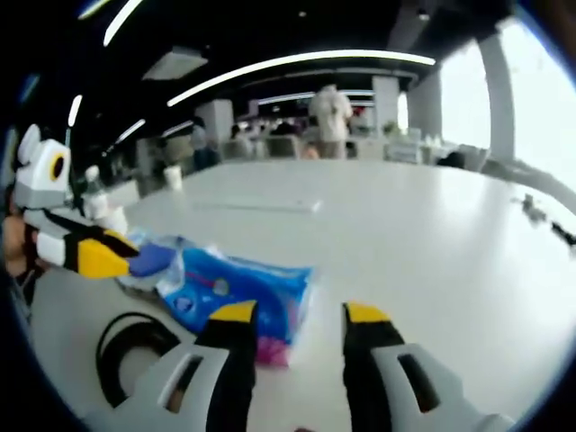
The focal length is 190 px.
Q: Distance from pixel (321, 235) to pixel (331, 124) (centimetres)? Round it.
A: Roughly 234 centimetres
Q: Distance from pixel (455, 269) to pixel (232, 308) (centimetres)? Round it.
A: Roughly 23 centimetres
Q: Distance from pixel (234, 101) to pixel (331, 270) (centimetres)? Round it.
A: Roughly 599 centimetres
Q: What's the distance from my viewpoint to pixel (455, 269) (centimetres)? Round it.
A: Roughly 16 centimetres
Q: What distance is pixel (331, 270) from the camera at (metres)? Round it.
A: Roughly 0.20 metres
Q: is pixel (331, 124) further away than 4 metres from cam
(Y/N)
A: N
